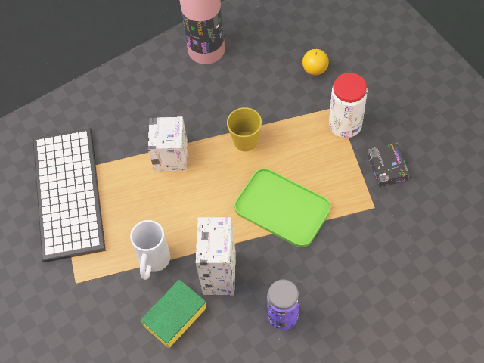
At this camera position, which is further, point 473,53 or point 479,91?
point 473,53

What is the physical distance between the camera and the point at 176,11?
306.5 centimetres

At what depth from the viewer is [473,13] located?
9.845 feet

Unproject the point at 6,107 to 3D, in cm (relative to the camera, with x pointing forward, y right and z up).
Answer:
(289.1, -82.9, 26.0)

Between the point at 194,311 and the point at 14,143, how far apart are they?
590 millimetres

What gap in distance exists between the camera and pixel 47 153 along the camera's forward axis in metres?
1.805

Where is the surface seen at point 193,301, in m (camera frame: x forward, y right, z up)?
(1.610, -0.096, -0.235)

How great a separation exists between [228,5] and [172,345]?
2.814 ft

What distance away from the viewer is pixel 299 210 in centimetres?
172.8

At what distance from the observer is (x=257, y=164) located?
1788mm

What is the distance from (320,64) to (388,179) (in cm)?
31.7

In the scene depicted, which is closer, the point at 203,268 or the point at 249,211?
the point at 203,268

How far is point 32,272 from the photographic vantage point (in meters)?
1.692

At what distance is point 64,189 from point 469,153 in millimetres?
877

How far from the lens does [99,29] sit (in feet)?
9.971

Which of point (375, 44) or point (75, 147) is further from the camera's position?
point (375, 44)

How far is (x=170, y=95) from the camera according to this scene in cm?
188.7
